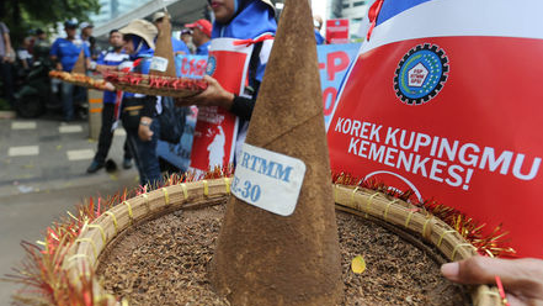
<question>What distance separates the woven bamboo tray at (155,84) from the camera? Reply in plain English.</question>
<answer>The range from the camera to the woven bamboo tray at (155,84) is 2.3 m.</answer>
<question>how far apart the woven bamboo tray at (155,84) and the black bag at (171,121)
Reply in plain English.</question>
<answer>A straight line from the woven bamboo tray at (155,84) to the black bag at (171,121) would be 1.2 m long.</answer>
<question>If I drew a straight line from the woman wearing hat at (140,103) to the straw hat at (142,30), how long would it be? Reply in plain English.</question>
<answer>Taking depth into account, the woman wearing hat at (140,103) and the straw hat at (142,30) are 0.8 m apart.</answer>
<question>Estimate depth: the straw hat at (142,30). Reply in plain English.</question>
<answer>Seen from the camera, the straw hat at (142,30) lies at a depth of 3.9 m.</answer>
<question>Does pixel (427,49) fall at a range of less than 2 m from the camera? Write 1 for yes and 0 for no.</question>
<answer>1</answer>
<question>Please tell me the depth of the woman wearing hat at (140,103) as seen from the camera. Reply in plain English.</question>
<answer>The depth of the woman wearing hat at (140,103) is 3.6 m.</answer>
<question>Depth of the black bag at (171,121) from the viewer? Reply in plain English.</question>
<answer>The range from the camera to the black bag at (171,121) is 3.4 m.</answer>
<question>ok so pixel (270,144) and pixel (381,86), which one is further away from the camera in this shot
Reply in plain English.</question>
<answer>Given pixel (270,144) and pixel (381,86), the farther one from the lens is pixel (381,86).</answer>
